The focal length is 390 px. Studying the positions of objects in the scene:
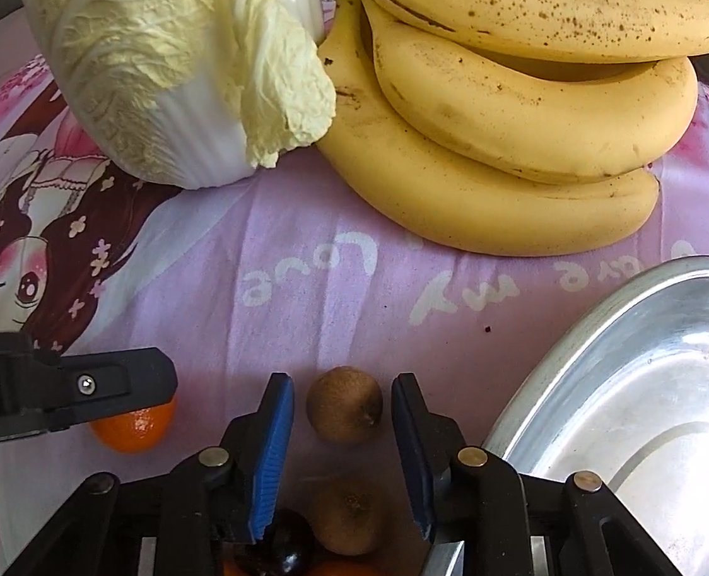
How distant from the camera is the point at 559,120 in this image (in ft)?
0.34

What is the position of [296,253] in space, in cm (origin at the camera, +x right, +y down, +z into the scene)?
(-2.3, -1.4, 15.4)

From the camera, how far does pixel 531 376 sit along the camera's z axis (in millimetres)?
100

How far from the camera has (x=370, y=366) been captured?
5.37 inches

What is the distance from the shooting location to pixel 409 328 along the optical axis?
0.14 metres

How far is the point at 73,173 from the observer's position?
192 millimetres

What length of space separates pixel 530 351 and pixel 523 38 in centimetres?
10.9

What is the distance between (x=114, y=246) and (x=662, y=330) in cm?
25.1

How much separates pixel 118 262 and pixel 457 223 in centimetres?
15.6

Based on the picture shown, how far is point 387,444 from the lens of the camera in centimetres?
12.5

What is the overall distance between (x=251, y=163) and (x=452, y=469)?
3.73 inches

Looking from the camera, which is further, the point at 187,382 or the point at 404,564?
the point at 187,382

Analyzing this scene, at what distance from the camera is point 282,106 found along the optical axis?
8.4cm

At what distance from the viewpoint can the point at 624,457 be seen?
112mm

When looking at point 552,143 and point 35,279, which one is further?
point 35,279

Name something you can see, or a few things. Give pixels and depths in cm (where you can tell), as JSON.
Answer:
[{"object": "napa cabbage", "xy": [169, 14], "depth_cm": 7.2}, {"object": "dark cherry", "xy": [284, 543], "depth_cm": 10.1}, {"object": "brown kiwi", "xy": [344, 404], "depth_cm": 11.6}, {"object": "shiny metal bowl", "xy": [698, 443]}, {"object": "tangerine", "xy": [135, 426], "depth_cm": 10.8}, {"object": "pink cartoon cloth", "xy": [269, 241], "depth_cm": 15.7}]

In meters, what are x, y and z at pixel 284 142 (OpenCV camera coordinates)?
(-0.018, -0.038, 0.095)

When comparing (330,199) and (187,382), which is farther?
(330,199)
